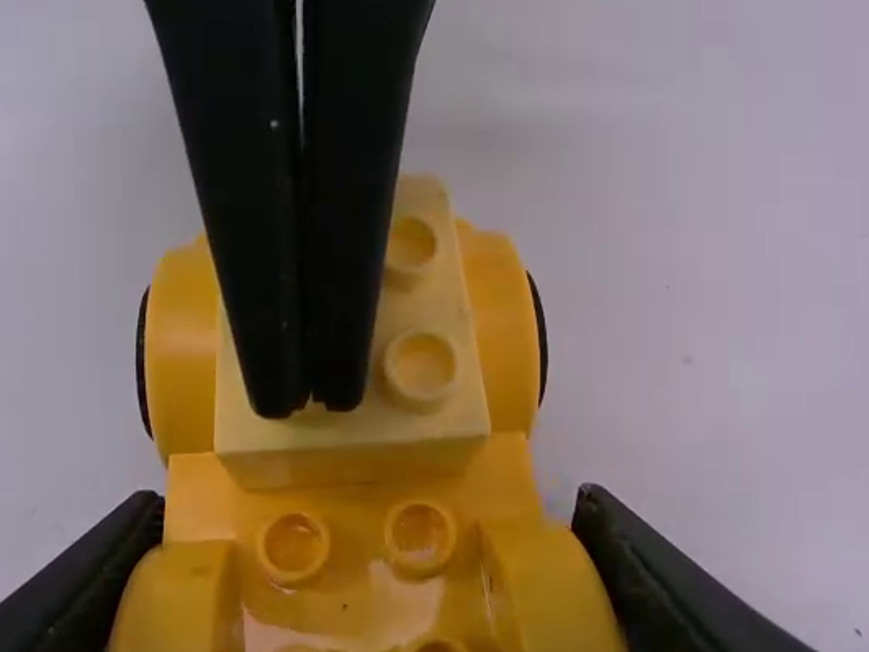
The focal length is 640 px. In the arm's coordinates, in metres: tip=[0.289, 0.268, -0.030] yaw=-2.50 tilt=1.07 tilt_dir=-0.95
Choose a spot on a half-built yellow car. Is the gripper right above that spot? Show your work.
Half-built yellow car: at (349, 611)
Going straight down, the gripper lands at: (368, 526)
Gap right in the image: about -0.003 m
Gap up in the image: about -0.014 m
Image right, in the arm's axes = (cos(yaw), sin(yaw)) = (cos(-2.50), sin(-2.50)) = (-0.801, -0.598)
Image up, in the arm's axes = (-sin(yaw), cos(yaw)) = (0.598, -0.801)
Move = gap right * image right + gap up * image up = -0.003 * (-0.801, -0.598) + (-0.014) * (0.598, -0.801) = (-0.006, 0.013) m
Target = tip + move = (0.289, 0.268) + (-0.006, 0.013) = (0.283, 0.281) m
Length of the move = sqrt((-0.006)^2 + 0.013^2) = 0.014 m
Lined up (within 0.02 m)? 0.014 < 0.02, so yes
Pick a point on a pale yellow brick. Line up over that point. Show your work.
Pale yellow brick: at (395, 423)
Going straight down, the gripper lands at: (368, 526)
Gap right in the image: about 0.002 m
Gap up in the image: about 0.005 m
Image right, in the arm's axes = (cos(yaw), sin(yaw)) = (cos(-2.50), sin(-2.50)) = (-0.801, -0.598)
Image up, in the arm's axes = (-sin(yaw), cos(yaw)) = (0.598, -0.801)
Move = gap right * image right + gap up * image up = 0.002 * (-0.801, -0.598) + 0.005 * (0.598, -0.801) = (0.001, -0.005) m
Target = tip + move = (0.289, 0.268) + (0.001, -0.005) = (0.290, 0.263) m
Length of the move = sqrt(0.001^2 + (-0.005)^2) = 0.005 m
Lined up before the move (within 0.02 m)? 0.005 < 0.02, so yes
